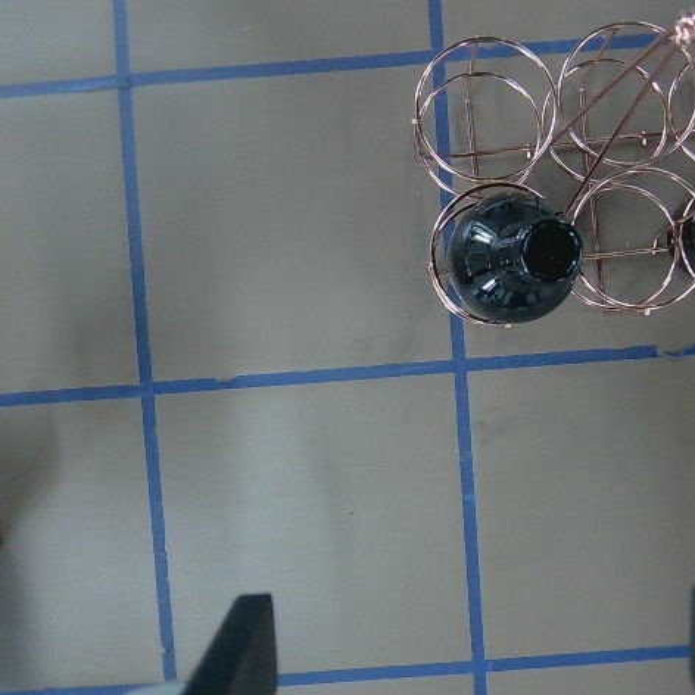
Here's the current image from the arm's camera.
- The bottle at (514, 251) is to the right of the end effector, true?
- yes
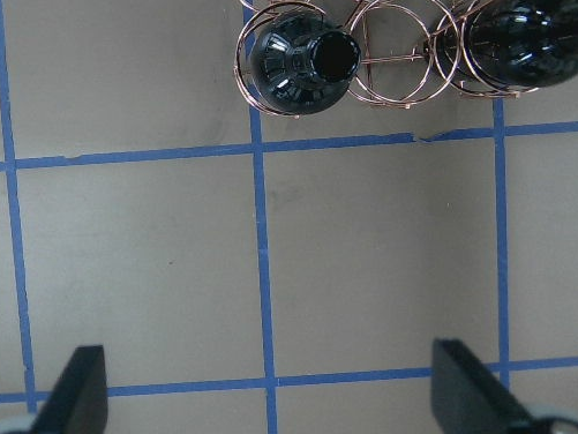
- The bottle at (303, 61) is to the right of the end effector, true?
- yes
